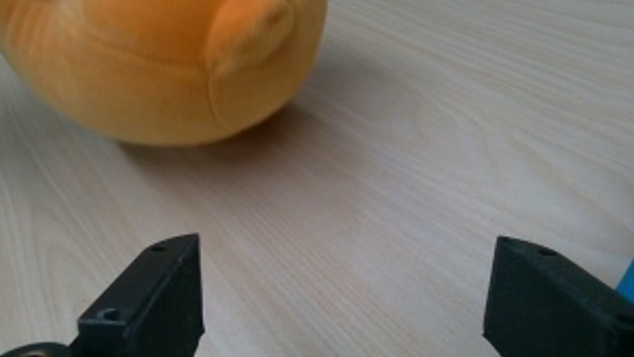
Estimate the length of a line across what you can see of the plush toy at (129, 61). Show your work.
Actual size ~ 12.3 cm
Opposite edges: (9, 61), (311, 61)
Apparent size = 311 - 9 = 302 px
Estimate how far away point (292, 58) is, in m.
0.186
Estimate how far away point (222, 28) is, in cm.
16.4
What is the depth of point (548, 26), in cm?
24.1
